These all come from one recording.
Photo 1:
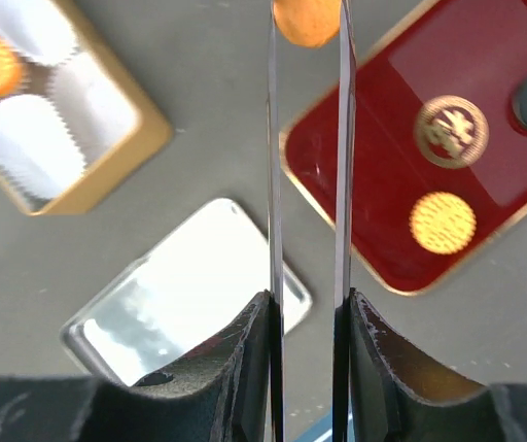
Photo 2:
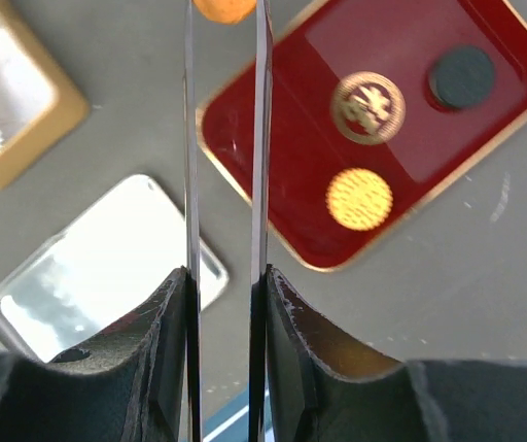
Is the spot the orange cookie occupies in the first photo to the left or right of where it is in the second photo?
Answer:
Right.
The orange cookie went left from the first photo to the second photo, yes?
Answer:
Yes.
